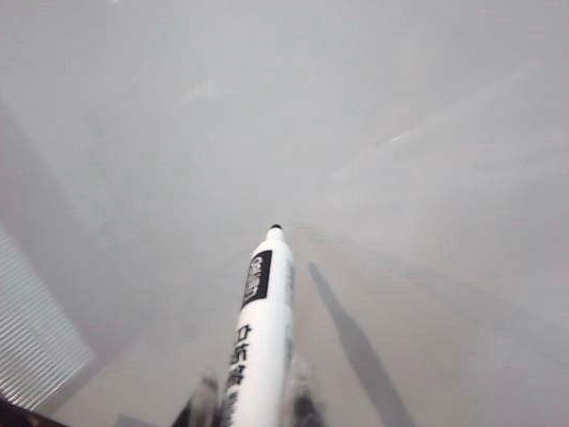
[request] From this vantage point, how far off is the spot at x=447, y=279? (in inches)
[reply] 7.0 in
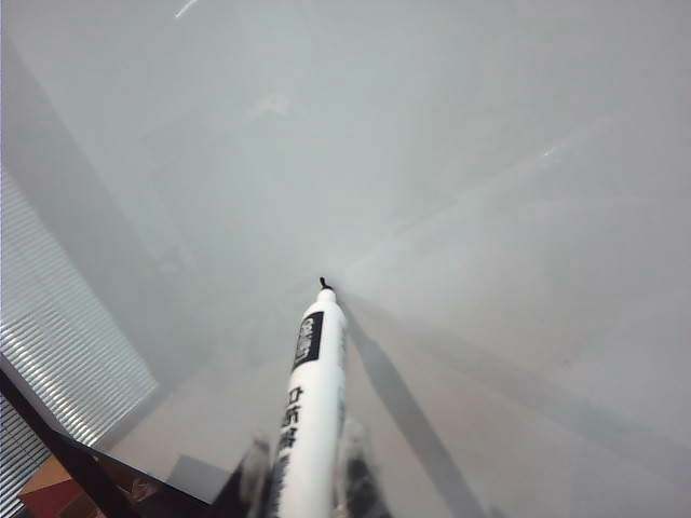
[request] From this vantage point, how far off is the spot at x=584, y=464? (in inches)
[reply] 6.4 in
